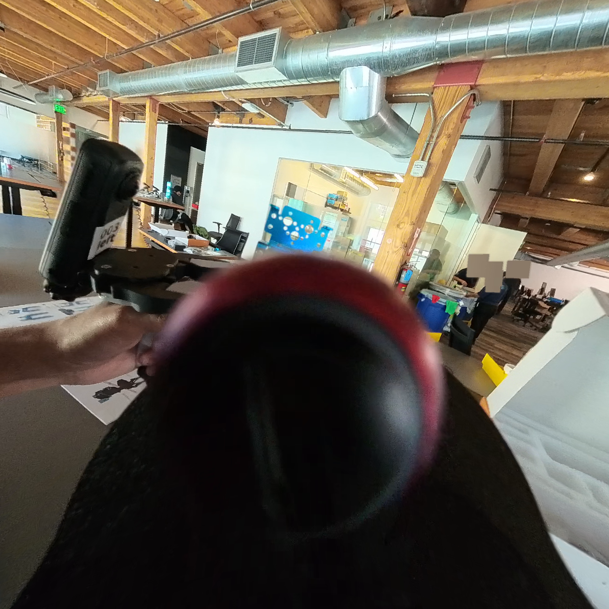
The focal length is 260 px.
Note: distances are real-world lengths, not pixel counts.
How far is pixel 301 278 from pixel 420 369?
1.47 inches

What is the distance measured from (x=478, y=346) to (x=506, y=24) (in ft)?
15.16

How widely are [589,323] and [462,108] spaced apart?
2.76 meters

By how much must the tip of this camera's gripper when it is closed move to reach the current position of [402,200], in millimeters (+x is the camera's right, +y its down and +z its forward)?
(980, -1018, 2388)

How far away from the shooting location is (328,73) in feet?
8.17

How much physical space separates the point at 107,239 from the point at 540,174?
251.47 inches

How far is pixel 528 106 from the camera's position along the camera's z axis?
328.3 centimetres

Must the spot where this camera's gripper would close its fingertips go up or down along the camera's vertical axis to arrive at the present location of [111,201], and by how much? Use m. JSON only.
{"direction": "up", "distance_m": 0.056}

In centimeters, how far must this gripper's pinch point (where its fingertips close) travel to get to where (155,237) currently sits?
356.3

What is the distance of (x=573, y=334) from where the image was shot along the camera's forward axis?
1.094ft

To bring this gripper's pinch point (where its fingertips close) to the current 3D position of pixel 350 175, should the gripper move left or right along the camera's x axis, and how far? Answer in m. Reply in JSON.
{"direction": "right", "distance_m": 0.820}

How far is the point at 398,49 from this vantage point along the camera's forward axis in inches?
80.14

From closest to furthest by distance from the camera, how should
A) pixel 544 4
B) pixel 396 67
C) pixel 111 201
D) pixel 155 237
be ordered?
pixel 111 201 → pixel 544 4 → pixel 396 67 → pixel 155 237

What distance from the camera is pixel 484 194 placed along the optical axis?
16.384ft

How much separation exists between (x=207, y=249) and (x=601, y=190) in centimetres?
731.0

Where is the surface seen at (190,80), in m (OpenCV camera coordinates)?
(-1.667, -3.271, 3.735)

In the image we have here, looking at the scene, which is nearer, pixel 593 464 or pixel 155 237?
pixel 593 464

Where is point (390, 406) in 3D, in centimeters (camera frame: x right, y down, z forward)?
(2.1, 2.4, 6.1)

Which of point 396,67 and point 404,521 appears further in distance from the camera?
point 396,67

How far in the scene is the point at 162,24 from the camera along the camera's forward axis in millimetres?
3364

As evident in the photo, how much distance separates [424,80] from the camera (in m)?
2.32

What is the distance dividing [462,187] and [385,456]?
15.271 ft

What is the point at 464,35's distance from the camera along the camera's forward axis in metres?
1.79

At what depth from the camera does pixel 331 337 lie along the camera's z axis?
2.34 inches

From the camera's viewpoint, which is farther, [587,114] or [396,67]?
[587,114]

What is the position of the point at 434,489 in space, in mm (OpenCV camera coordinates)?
(25, 35, 49)

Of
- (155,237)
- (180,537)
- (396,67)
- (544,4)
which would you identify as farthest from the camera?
(155,237)
